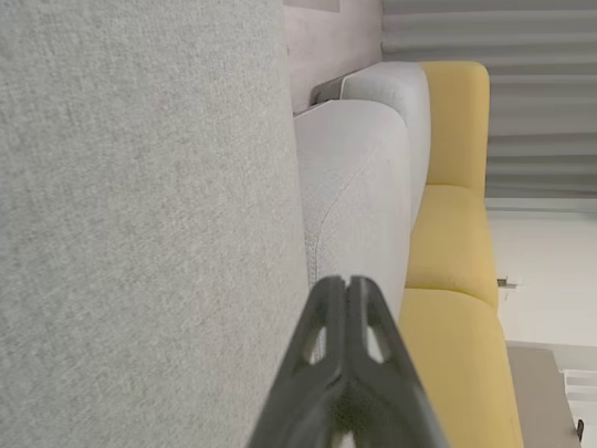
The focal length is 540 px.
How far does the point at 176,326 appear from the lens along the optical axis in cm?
20.8

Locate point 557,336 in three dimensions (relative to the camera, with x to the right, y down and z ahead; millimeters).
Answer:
(983, 427, 1958)

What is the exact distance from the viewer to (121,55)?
178mm

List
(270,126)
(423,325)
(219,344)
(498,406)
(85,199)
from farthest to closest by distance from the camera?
(423,325) > (498,406) > (270,126) > (219,344) > (85,199)

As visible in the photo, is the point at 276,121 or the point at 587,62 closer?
the point at 276,121

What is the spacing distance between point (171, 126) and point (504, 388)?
4.290 feet

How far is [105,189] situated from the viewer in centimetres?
17.0

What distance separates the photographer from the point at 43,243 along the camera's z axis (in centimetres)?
14.6

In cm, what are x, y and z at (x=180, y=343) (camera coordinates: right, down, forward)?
(-4.5, 4.6, 21.1)

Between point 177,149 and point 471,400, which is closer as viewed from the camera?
point 177,149

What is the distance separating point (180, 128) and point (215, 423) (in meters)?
0.13

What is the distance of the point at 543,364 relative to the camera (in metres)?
1.83

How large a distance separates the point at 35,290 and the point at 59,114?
48mm

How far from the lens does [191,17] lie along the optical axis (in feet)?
0.73

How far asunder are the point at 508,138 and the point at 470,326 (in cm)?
235.0

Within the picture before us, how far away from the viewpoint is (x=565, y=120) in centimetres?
338.6

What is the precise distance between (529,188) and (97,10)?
12.449ft

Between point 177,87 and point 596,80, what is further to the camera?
point 596,80

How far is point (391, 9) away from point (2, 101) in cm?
361.3

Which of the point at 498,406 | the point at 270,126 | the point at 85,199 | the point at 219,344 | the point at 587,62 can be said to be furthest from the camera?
the point at 587,62

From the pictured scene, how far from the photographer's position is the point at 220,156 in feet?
0.81

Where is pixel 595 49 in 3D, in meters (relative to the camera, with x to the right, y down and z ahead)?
(1.817, -1.075, 3.206)

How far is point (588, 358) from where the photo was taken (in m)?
1.89
